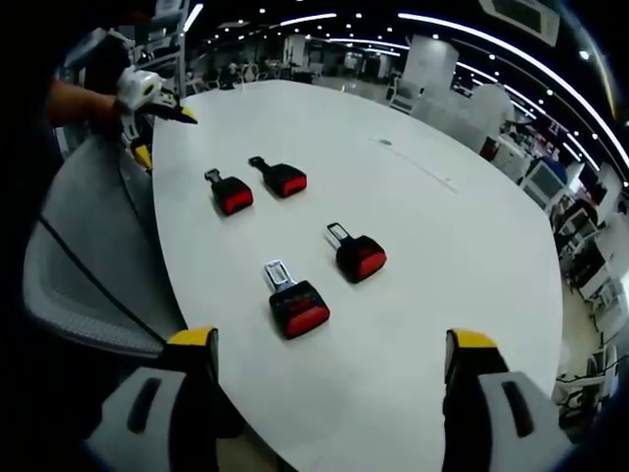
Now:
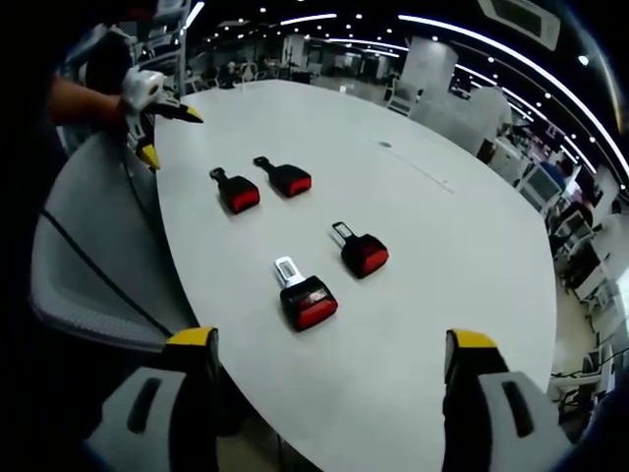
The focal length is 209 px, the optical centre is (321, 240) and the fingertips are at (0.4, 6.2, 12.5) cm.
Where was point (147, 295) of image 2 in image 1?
[139, 301]
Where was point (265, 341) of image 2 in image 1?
[254, 349]
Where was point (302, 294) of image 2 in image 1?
[292, 300]
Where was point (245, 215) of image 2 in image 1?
[237, 217]
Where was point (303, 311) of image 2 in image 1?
[293, 319]
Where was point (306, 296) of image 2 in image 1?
[296, 302]
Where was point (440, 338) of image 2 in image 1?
[440, 339]
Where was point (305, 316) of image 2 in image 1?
[295, 323]
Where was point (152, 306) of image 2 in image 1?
[144, 311]
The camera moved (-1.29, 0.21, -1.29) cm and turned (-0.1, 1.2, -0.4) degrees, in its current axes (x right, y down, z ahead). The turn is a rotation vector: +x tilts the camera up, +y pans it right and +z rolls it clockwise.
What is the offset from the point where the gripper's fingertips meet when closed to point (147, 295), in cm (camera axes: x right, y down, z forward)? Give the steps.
In image 1: (139, 301)
Lens distortion: too large to triangulate
Depth ≈ 17.9 cm
Right of the camera ≈ -20.9 cm
Down from the camera ≈ 6.6 cm
From the fingertips = (right, down, depth) − fingertips = (-20.9, 6.6, 17.9) − (0.4, 6.2, 12.5) = (-21.3, 0.4, 5.4) cm
Is that point where the fingertips would close? no
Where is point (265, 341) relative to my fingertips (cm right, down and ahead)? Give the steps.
In image 1: (254, 349)
Lens distortion: too large to triangulate
Depth ≈ 19.2 cm
Right of the camera ≈ -5.7 cm
Down from the camera ≈ 10.4 cm
From the fingertips = (right, down, depth) − fingertips = (-5.7, 10.4, 19.2) − (0.4, 6.2, 12.5) = (-6.1, 4.2, 6.7) cm
Is that point where the fingertips would close? no
